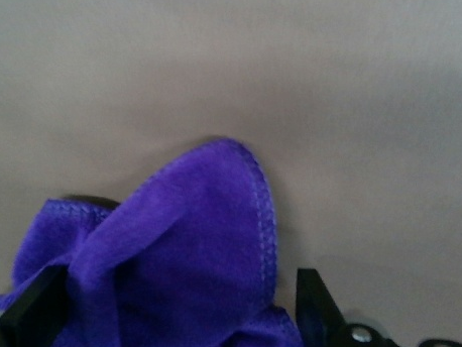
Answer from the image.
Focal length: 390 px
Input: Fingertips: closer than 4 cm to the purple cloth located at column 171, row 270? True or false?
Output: true
